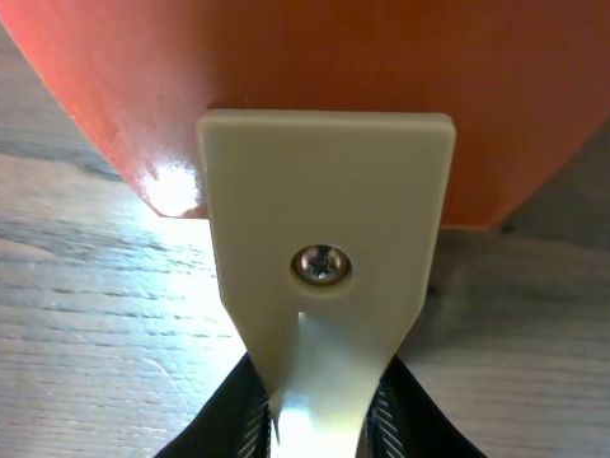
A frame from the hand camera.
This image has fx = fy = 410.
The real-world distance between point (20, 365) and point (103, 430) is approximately 3.0 centimetres.
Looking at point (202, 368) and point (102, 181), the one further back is point (202, 368).
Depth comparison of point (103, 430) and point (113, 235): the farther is point (103, 430).
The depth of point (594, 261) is 7.9 centimetres.
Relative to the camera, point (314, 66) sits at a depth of 6.0 centimetres.
